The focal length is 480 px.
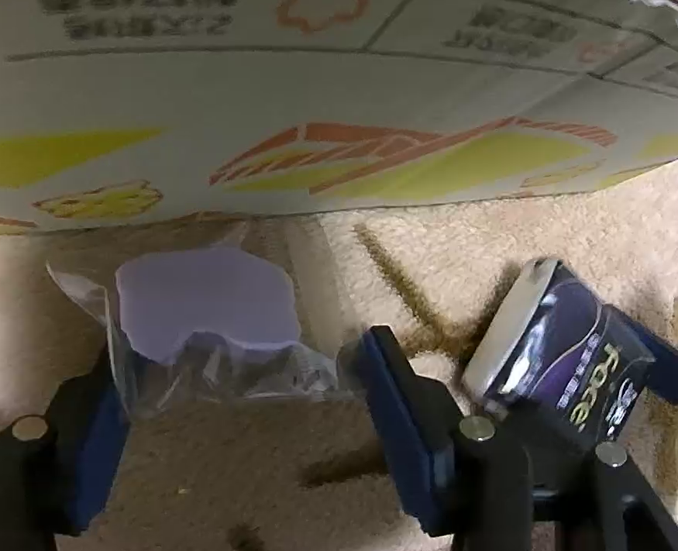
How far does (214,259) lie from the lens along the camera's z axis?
0.338 ft

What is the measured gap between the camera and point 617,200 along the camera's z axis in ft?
0.587

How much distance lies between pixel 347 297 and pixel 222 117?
0.074m

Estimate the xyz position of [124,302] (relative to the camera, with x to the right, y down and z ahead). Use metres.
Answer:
(-0.045, 0.007, 0.093)

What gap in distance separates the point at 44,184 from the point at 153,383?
5.0 cm

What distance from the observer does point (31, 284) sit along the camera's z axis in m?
0.093

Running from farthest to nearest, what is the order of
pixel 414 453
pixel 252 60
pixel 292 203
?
pixel 292 203 → pixel 414 453 → pixel 252 60

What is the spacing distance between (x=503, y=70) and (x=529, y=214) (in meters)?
0.107

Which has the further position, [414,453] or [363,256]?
[363,256]

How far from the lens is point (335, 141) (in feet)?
0.236

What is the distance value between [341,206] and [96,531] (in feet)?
0.336

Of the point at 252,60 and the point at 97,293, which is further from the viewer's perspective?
the point at 97,293

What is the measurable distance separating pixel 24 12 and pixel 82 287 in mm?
82

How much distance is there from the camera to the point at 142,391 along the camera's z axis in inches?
3.76

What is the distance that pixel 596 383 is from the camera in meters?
0.113

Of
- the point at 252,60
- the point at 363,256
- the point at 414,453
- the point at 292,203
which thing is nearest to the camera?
the point at 252,60

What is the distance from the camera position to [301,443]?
11.7 cm

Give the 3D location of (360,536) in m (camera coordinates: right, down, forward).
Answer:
(0.009, 0.074, 0.121)

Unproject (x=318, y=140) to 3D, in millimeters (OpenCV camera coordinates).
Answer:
(-3, -20, 71)

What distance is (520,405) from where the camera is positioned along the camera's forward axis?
4.20 inches

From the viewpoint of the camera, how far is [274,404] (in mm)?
115

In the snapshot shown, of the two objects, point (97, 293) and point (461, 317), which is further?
point (461, 317)

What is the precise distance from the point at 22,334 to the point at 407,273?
0.100 metres
